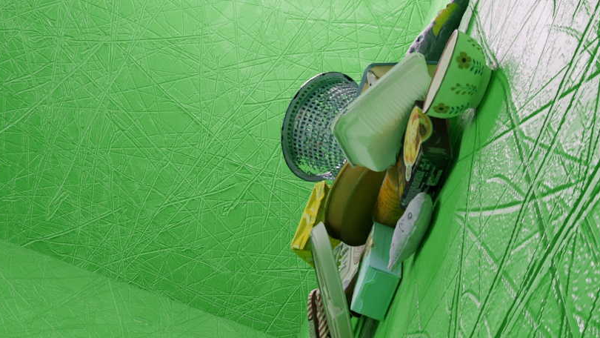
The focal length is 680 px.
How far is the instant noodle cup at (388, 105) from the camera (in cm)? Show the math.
Edge pixels: (415, 52), (360, 167)
True span ≈ 18.5 cm
Span in pixels = √((415 - 360)² + (167 - 52)²) = 127 px
Distance from the camera = focal length × true span / span in pixels = 680 × 18.5 / 127 = 99.1 cm
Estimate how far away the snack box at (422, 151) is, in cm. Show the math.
Edge pixels: (425, 114), (403, 208)
True span ≈ 13.2 cm
Span in pixels = √((425 - 403)² + (208 - 114)²) = 97 px
Distance from the camera = focal length × true span / span in pixels = 680 × 13.2 / 97 = 92.5 cm
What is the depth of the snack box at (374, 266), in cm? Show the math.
Edge pixels: (392, 228), (364, 316)
True span ≈ 13.8 cm
Span in pixels = √((392 - 364)² + (316 - 228)²) = 92 px
Distance from the camera = focal length × true span / span in pixels = 680 × 13.8 / 92 = 102.0 cm
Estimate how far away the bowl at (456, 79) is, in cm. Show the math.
Edge pixels: (469, 35), (436, 117)
True span ≈ 11.2 cm
Span in pixels = √((469 - 436)² + (117 - 35)²) = 88 px
Distance from the camera = focal length × true span / span in pixels = 680 × 11.2 / 88 = 86.5 cm
